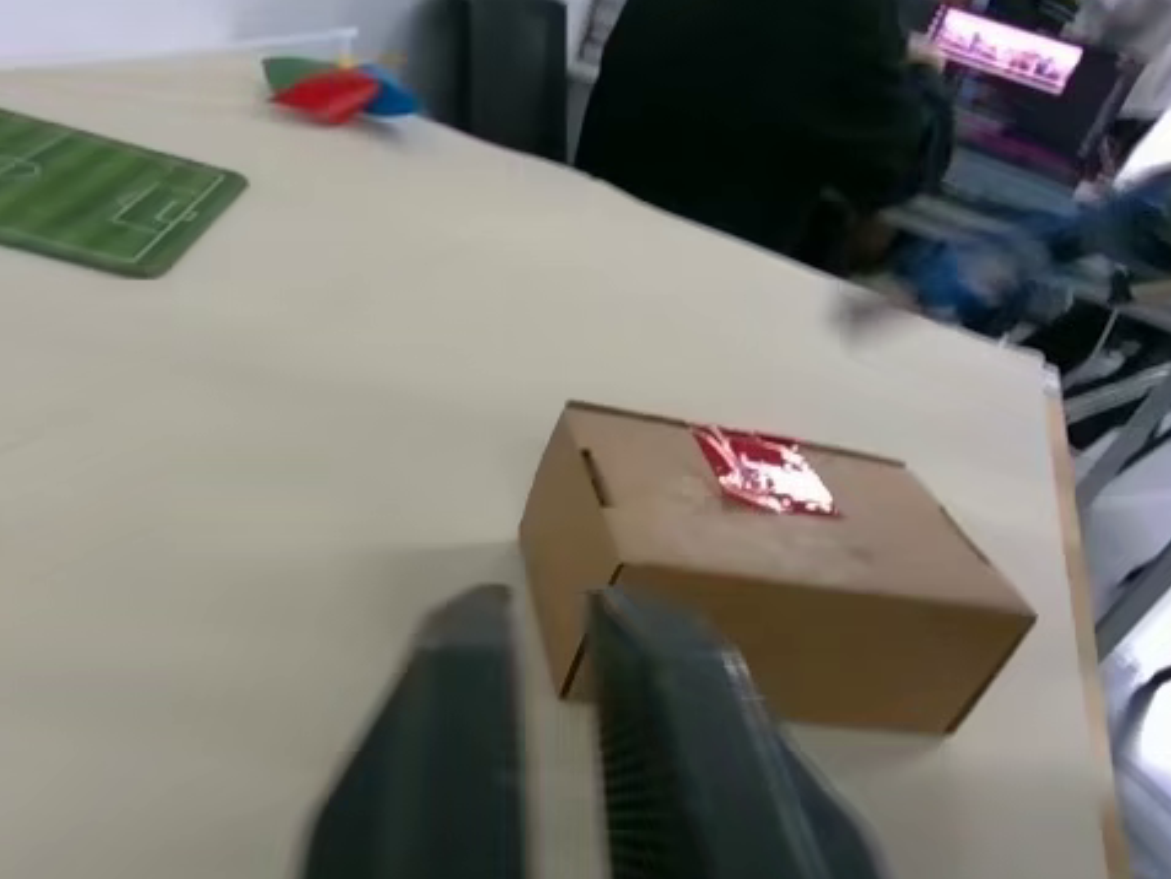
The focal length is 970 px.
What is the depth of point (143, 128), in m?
0.571
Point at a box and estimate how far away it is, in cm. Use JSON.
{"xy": [779, 578], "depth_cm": 26.6}
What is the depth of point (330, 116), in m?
0.699
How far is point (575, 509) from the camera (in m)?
0.289
